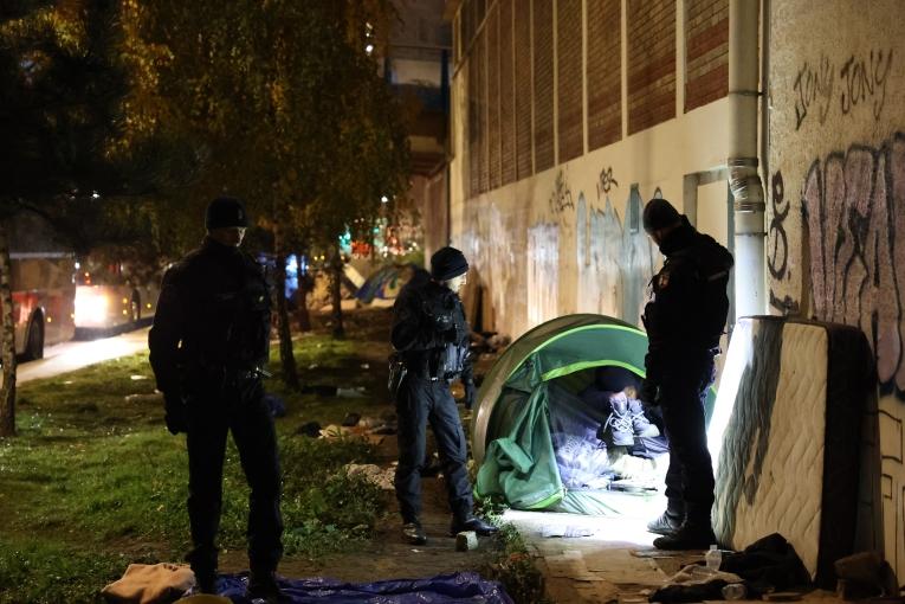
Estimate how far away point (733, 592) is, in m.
4.484
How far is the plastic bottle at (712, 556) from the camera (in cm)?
490.2
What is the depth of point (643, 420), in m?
7.027
